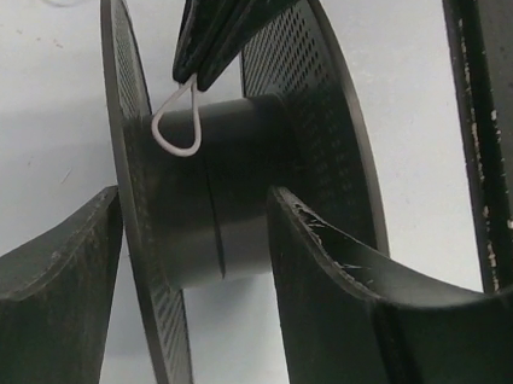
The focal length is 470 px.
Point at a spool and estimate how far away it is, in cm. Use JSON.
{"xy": [296, 133], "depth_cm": 19.1}
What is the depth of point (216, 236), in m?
0.189
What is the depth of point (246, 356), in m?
0.303
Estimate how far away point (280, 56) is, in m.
0.196
